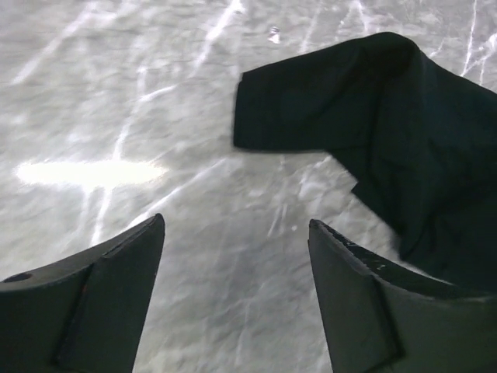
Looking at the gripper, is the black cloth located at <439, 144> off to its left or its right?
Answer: Right
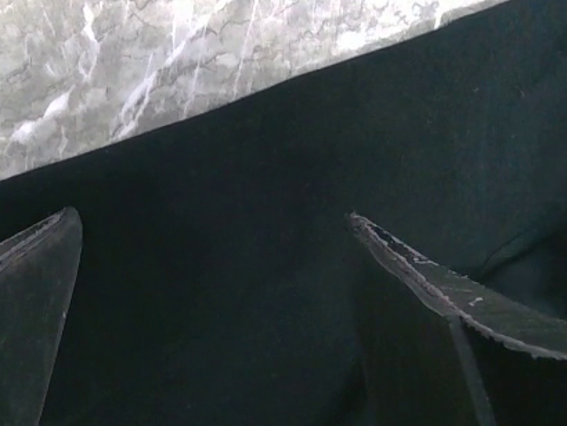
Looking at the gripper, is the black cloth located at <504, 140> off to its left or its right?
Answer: Right
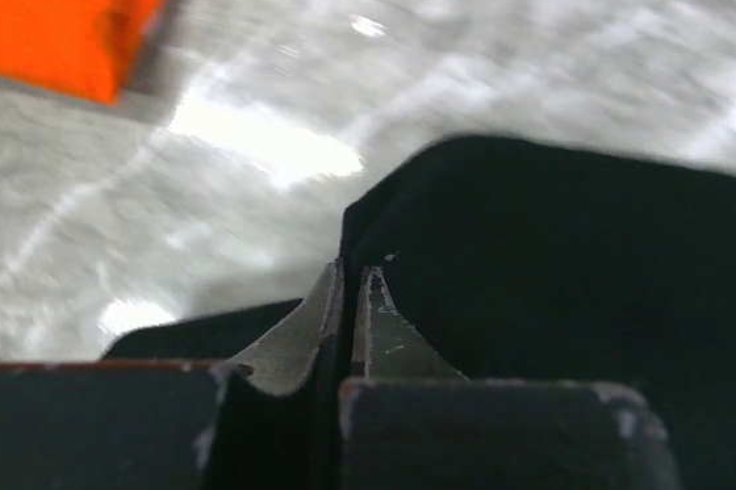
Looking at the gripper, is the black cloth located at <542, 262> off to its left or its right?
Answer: Right
